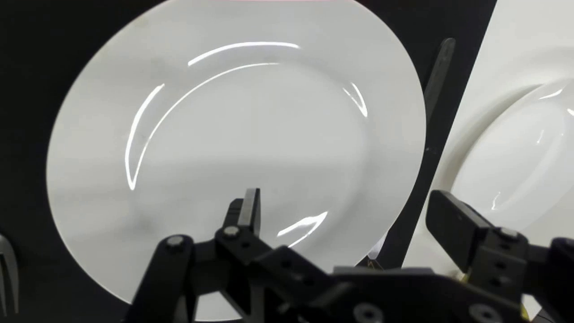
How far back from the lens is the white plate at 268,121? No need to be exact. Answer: 198 millimeters
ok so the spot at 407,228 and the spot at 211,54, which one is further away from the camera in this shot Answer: the spot at 407,228
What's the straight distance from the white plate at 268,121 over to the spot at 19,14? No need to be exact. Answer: 131 millimeters
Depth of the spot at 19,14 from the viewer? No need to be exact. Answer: 138 millimeters
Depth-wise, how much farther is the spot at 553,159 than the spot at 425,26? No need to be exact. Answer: 134 millimeters
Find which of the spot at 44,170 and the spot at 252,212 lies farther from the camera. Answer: the spot at 44,170
